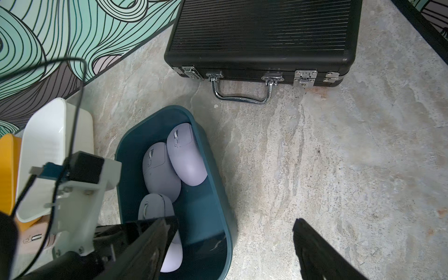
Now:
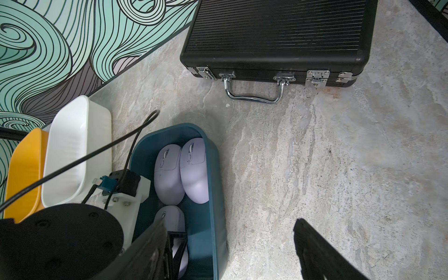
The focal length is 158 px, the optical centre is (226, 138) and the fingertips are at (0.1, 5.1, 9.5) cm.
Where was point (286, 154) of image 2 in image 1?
[276, 155]
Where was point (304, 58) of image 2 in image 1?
[291, 58]
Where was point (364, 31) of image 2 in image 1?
[350, 31]
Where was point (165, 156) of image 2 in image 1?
[151, 155]
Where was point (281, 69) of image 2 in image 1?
[269, 69]
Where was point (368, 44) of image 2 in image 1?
[353, 44]
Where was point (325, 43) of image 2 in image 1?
[312, 43]
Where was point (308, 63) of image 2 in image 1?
[296, 63]
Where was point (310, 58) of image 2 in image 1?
[297, 58]
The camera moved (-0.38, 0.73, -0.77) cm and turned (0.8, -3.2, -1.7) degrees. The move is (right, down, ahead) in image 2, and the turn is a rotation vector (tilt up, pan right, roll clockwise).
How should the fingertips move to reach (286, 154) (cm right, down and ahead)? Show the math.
In image 1: (276, 155)
Lens distortion: small
Corrected for the turn = (276, 155) rotated by (-0.8, 3.2, 1.7) degrees = (285, 159)
Disparity in y = 159 - 154 = 5 px, too small to triangulate
Depth ~ 25.4 cm
Right of the camera ~ 9.7 cm
Down from the camera ~ 2.3 cm
From the fingertips = (right, down, depth) - fingertips = (9.7, 2.3, 25.4) - (0.1, 5.1, 9.5) = (9.6, -2.8, 15.9) cm
Would closing now pinch that exact spot? no
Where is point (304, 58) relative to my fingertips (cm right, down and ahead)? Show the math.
In image 1: (291, 58)
Lens distortion: small
Corrected for the turn = (291, 58) rotated by (-0.8, 3.2, 1.7) degrees = (303, 61)
Disparity in y = 61 - 58 = 3 px, too small to triangulate
Depth ~ 21.8 cm
Right of the camera ~ 10.8 cm
Down from the camera ~ -10.4 cm
From the fingertips = (right, down, depth) - fingertips = (10.8, -10.4, 21.8) - (0.1, 5.1, 9.5) = (10.7, -15.5, 12.3) cm
Would closing now pinch that exact spot? no
